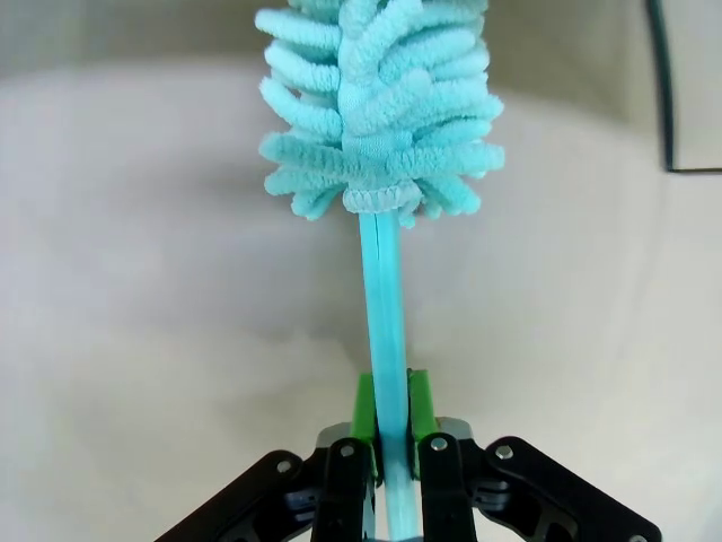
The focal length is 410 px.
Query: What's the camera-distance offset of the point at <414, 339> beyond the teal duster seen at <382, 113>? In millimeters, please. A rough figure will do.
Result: around 78 mm
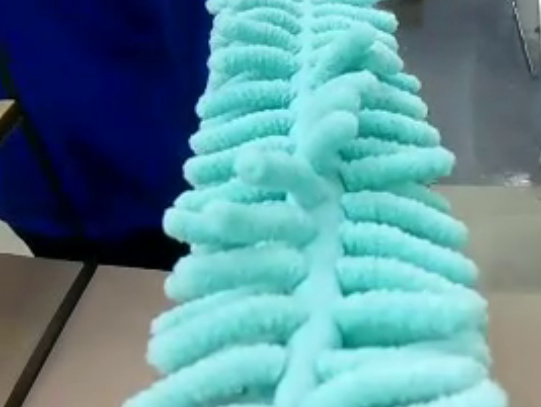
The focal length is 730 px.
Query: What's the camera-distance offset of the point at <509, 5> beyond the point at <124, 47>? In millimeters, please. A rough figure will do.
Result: around 1751 mm
